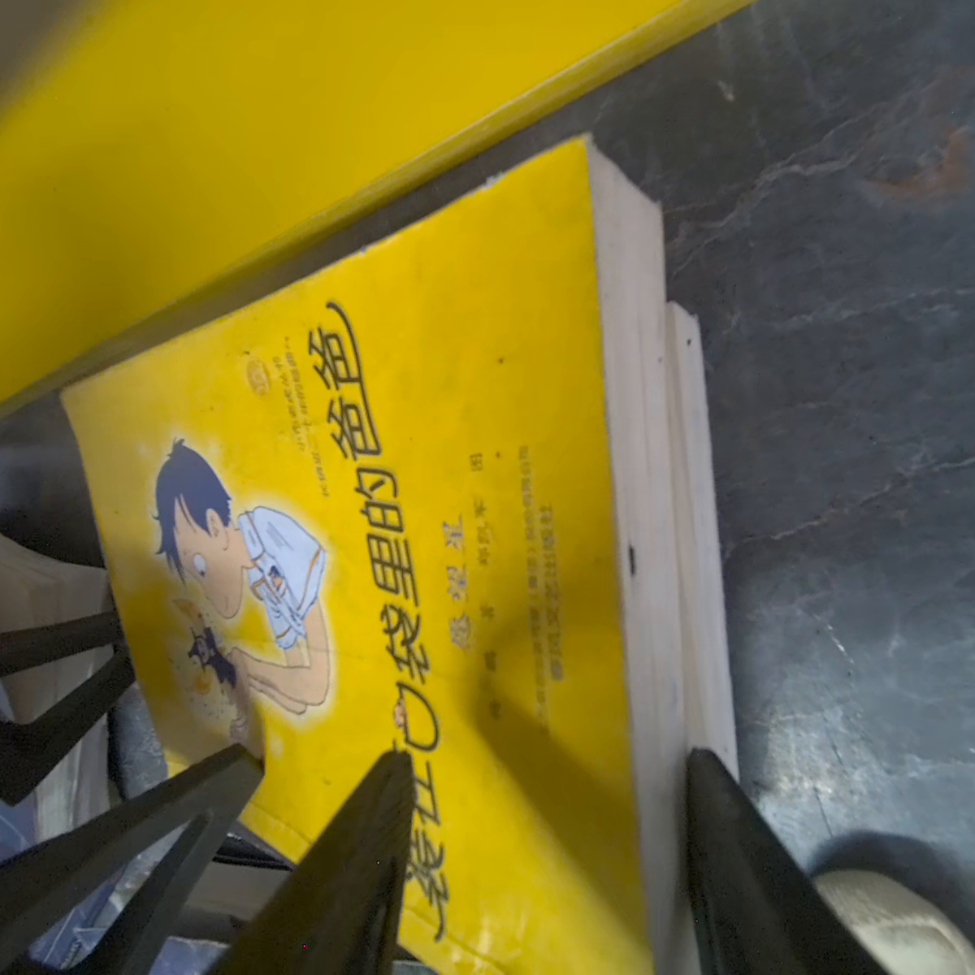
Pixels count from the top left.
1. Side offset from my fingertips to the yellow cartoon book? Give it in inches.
Left by 0.9 inches
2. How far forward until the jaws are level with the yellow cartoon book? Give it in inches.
1.0 inches
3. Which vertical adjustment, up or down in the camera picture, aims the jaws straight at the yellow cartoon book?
Up
